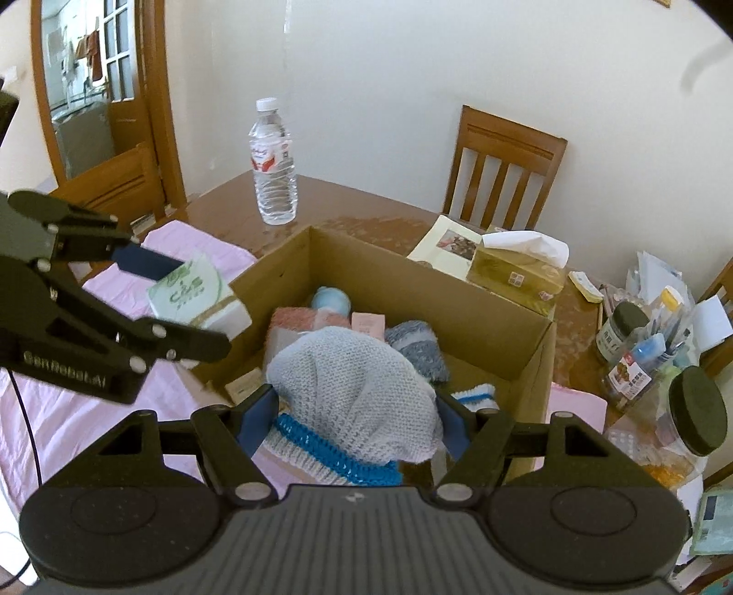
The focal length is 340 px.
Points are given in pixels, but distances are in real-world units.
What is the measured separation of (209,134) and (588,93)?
178.7cm

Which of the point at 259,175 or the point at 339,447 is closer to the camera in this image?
the point at 339,447

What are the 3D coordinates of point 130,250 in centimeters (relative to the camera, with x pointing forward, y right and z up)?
(17.1, -13.6, 3.8)

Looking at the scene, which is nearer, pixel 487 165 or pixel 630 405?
pixel 630 405

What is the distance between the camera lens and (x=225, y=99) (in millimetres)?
1378

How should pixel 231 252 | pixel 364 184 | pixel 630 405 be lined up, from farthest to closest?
pixel 364 184 → pixel 231 252 → pixel 630 405

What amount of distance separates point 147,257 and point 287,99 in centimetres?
139.6

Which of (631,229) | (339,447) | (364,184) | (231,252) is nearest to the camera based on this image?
(339,447)

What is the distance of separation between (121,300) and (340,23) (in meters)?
1.22

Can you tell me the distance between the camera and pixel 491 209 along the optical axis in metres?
1.10

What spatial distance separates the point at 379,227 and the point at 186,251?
33.2 centimetres

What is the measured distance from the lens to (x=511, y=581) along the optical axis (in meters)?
0.03

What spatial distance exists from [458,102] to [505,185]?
331mm

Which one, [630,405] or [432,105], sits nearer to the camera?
[630,405]

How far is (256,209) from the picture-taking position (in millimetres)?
605

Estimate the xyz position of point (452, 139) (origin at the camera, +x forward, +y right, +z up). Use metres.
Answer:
(1.057, 0.344, 0.616)

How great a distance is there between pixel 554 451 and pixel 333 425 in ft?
0.26

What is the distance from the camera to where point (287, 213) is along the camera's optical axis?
0.54 m

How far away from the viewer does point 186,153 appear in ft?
5.72

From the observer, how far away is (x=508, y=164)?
98.4 cm

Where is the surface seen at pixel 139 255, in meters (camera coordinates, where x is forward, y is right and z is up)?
(0.176, -0.131, 0.036)

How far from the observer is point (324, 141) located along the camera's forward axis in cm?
130.5

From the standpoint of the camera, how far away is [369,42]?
946 mm
